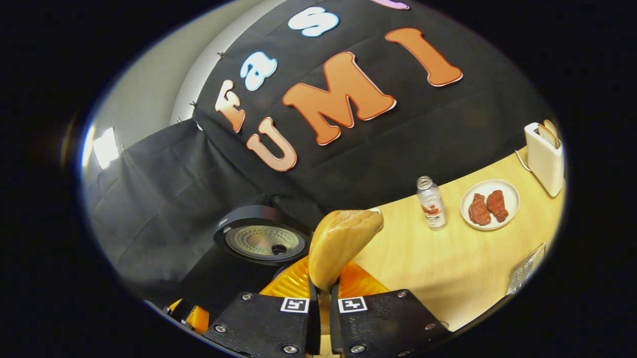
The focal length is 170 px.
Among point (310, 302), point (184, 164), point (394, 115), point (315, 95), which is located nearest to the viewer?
point (310, 302)

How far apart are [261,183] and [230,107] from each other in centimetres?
55.0

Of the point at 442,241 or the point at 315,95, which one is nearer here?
the point at 442,241

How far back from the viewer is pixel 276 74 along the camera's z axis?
1.774 feet

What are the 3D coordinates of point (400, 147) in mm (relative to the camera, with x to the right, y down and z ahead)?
(301, -135, 536)

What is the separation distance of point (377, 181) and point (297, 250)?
1.525 feet

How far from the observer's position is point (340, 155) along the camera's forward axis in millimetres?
664

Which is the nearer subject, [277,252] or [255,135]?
[277,252]

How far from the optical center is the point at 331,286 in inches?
3.46

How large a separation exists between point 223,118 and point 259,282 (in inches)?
50.35

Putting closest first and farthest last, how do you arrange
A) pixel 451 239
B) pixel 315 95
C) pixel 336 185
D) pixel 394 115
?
pixel 451 239, pixel 394 115, pixel 315 95, pixel 336 185

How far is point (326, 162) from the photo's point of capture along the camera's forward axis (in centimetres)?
70.9

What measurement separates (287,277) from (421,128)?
598 millimetres

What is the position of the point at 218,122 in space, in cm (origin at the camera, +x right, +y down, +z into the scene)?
(-63.9, -40.8, 83.7)

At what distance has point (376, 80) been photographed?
427mm

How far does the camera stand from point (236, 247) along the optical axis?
347 millimetres

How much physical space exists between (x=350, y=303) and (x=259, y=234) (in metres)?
0.330

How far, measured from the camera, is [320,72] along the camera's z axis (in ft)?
1.573

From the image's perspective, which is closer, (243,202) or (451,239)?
(451,239)

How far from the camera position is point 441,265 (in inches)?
10.17

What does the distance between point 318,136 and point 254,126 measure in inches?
13.99

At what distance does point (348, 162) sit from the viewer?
66.7cm

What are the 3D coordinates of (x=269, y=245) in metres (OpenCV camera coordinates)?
(-0.126, 0.193, 0.371)
